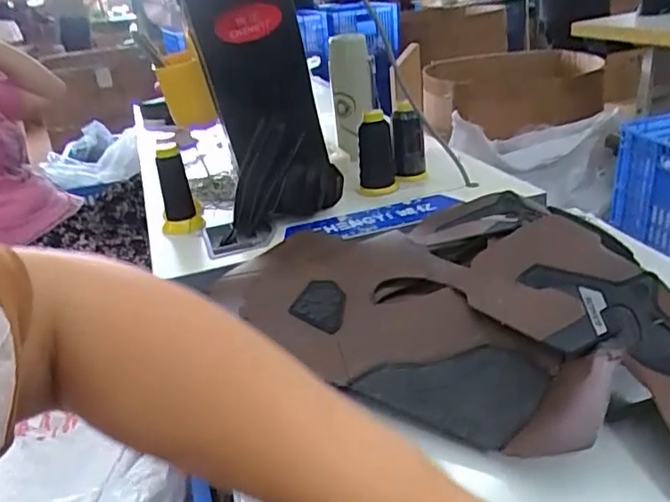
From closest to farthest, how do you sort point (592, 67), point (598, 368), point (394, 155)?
point (598, 368)
point (394, 155)
point (592, 67)

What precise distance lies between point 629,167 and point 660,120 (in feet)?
0.52

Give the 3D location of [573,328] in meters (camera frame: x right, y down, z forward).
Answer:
(0.184, 0.060, 0.461)

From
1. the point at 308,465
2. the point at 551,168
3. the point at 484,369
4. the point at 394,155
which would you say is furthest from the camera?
the point at 551,168

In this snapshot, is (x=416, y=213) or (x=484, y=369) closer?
(x=484, y=369)

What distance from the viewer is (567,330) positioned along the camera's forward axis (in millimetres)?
462

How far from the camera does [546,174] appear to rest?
1.80 m

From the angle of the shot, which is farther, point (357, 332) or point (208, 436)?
point (357, 332)

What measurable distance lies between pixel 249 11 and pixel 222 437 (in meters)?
0.56

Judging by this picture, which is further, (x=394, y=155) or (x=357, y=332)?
(x=394, y=155)

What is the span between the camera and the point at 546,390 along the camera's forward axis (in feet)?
1.50

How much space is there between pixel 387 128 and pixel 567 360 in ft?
1.55

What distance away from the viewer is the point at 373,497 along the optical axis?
23.4cm

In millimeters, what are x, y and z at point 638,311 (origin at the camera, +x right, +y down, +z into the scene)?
(242, 48, 477)

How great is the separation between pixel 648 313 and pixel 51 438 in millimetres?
692

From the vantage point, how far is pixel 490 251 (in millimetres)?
570

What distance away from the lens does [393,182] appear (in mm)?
875

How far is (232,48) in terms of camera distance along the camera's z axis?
0.81 m

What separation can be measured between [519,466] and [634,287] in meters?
0.20

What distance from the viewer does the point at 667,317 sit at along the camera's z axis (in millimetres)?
485

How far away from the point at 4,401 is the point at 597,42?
230.9 cm

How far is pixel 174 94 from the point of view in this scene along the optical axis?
2.689 ft

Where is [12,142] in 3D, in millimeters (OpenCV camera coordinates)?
(-591, -198, 1095)
